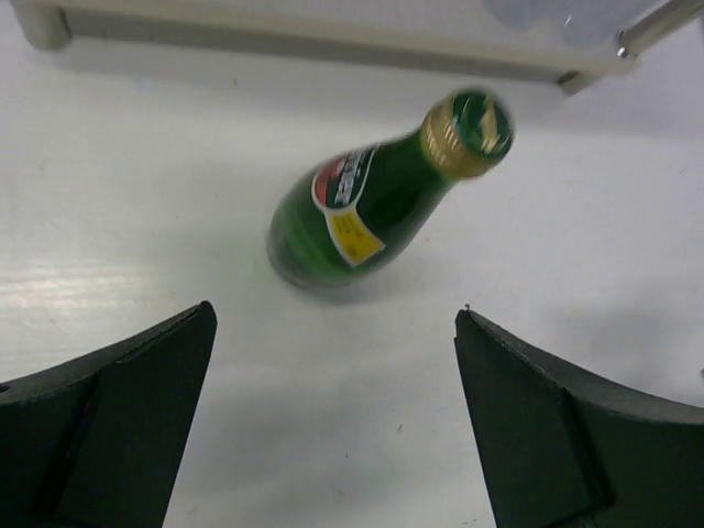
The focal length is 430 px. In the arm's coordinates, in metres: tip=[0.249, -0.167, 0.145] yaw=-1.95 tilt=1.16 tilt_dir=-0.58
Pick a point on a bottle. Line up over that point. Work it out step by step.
Bottle: at (358, 215)
Going straight down, the gripper lands at: (248, 340)
Error right in the picture ≈ 0.018 m
Error up in the picture ≈ 0.047 m
Picture right, in the arm's axes = (cos(yaw), sin(yaw)) = (cos(-1.95), sin(-1.95)) = (-0.370, -0.929)
Picture up, in the arm's axes = (-sin(yaw), cos(yaw)) = (0.929, -0.370)
Move = error right × picture right + error up × picture up = 0.018 × (-0.370, -0.929) + 0.047 × (0.929, -0.370) = (0.037, -0.034) m
Target = tip + move = (0.249, -0.167) + (0.037, -0.034) = (0.286, -0.201) m
Distance to move = √(0.037² + (-0.034)²) = 0.050 m
Lined up before the move (within 0.02 m)? 0.050 ≥ 0.02, so no
